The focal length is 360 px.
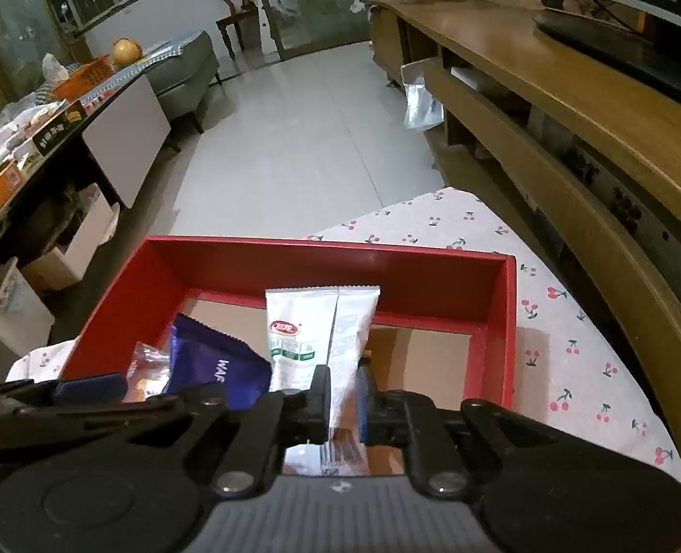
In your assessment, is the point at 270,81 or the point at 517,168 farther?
the point at 270,81

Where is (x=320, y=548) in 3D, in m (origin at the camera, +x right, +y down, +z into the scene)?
(-0.003, 0.038, 0.040)

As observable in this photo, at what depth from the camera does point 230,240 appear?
0.836ft

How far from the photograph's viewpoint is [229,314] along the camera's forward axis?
0.302 meters

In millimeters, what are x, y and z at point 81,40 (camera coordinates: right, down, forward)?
(-2643, -2473, 2384)

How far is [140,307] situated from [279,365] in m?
0.154

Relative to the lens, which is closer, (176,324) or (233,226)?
(176,324)

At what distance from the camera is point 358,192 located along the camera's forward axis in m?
0.884

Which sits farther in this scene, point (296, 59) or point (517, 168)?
point (296, 59)

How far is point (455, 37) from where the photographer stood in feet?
1.282

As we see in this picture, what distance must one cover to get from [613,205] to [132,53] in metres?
1.920

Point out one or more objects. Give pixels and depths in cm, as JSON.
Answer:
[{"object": "white snack packet", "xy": [318, 332], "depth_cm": 22.2}, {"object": "white cherry-print cloth", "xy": [580, 342], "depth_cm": 22.1}]

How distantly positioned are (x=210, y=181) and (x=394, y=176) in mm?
606

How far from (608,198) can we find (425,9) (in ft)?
1.947

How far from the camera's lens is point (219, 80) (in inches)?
83.12

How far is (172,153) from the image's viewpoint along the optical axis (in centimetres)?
138.5

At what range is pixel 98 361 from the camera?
236mm

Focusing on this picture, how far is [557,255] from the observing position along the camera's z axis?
0.450 metres
